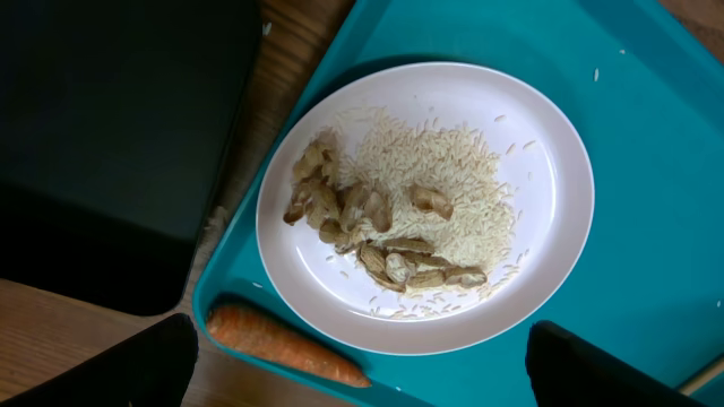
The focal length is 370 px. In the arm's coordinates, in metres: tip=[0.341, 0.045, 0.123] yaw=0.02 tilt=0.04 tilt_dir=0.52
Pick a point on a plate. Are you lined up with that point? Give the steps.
Plate: pixel (466, 95)
Spot straight below the gripper: (354, 178)
Gap right in the image ≈ 0.056 m
Gap up in the image ≈ 0.043 m
Image right, in the arm's axes = (cos(yaw), sin(yaw)) = (cos(0.02), sin(0.02)) = (1.000, 0.020)
Image up, in the arm's axes = (-sin(yaw), cos(yaw)) = (-0.020, 1.000)
Move = gap right × image right + gap up × image up = 0.056 × (1.000, 0.020) + 0.043 × (-0.020, 1.000) = (0.055, 0.044) m
New position = tip + move = (0.341, 0.045) + (0.055, 0.044) = (0.396, 0.089) m
Distance to move = √(0.055² + 0.044²) = 0.070 m
Lined up (within 0.02 m)? 0.070 ≥ 0.02, so no
